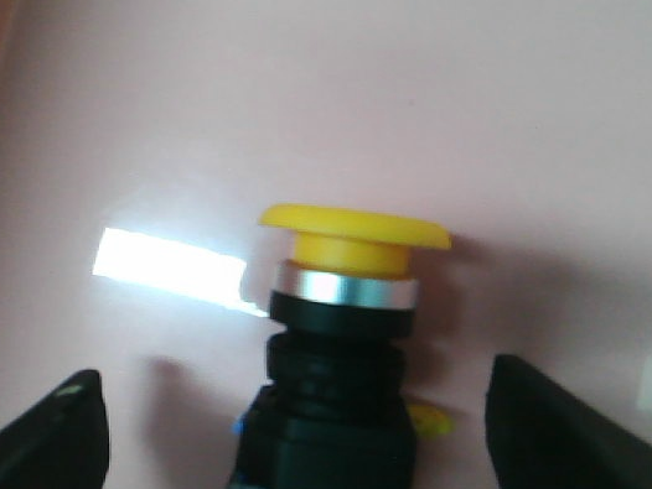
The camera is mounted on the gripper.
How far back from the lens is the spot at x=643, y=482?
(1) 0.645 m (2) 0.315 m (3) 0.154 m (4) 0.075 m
4
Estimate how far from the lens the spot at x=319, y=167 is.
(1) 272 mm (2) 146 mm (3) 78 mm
2
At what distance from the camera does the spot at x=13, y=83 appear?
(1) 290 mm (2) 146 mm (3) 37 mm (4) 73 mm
2
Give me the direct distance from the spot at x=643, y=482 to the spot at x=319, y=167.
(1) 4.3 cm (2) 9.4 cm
2
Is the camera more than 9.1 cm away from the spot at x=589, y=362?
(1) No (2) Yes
2
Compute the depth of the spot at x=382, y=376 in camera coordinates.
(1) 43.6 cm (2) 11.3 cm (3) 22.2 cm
2
